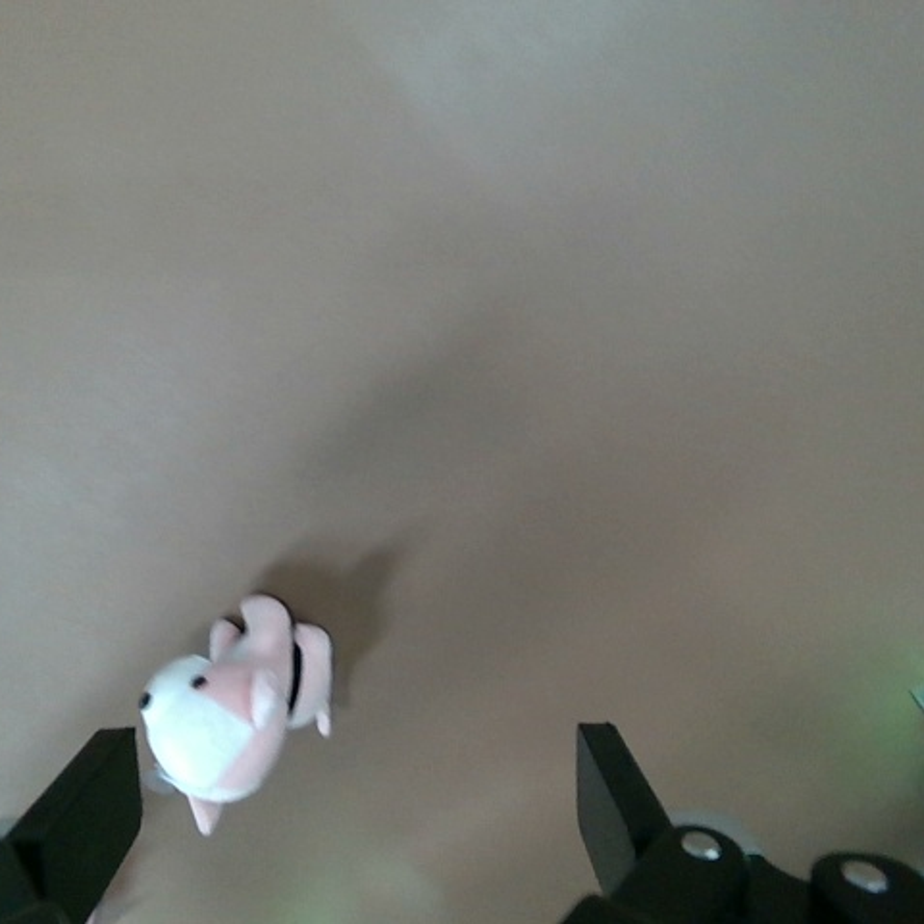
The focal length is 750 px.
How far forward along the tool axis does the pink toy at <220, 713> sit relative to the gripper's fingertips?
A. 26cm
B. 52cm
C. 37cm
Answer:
C
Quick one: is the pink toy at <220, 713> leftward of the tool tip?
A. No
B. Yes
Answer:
B
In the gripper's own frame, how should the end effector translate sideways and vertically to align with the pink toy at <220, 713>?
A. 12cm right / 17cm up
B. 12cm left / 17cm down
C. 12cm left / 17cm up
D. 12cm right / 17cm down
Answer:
B
